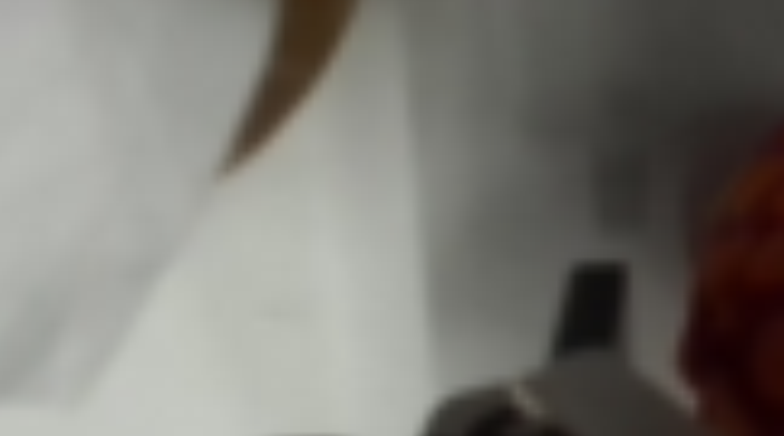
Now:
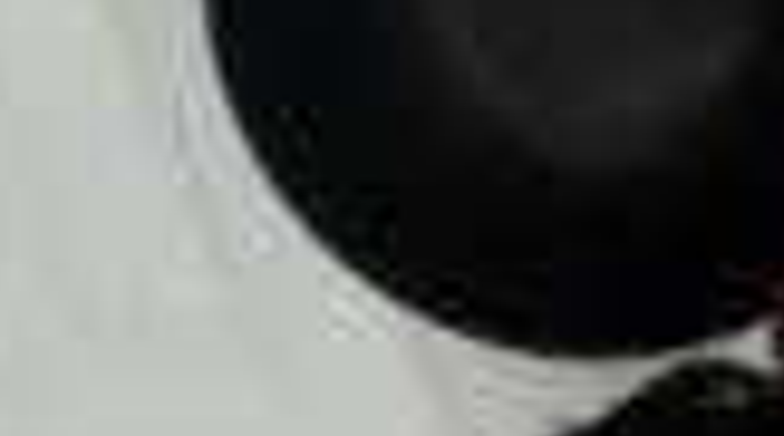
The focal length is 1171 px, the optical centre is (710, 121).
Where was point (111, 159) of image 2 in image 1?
out of view
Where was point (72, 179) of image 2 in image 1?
out of view
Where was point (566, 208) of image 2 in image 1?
out of view
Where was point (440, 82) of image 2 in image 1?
out of view
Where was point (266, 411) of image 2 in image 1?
out of view
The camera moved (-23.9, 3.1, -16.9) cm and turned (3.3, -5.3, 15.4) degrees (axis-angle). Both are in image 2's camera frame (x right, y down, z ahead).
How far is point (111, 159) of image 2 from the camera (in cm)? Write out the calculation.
Match in image 1: out of view, so can't triangulate
Depth by eye ≈ 33.2 cm
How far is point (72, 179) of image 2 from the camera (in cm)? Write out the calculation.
Match in image 1: out of view, so can't triangulate
Depth by eye ≈ 33.3 cm
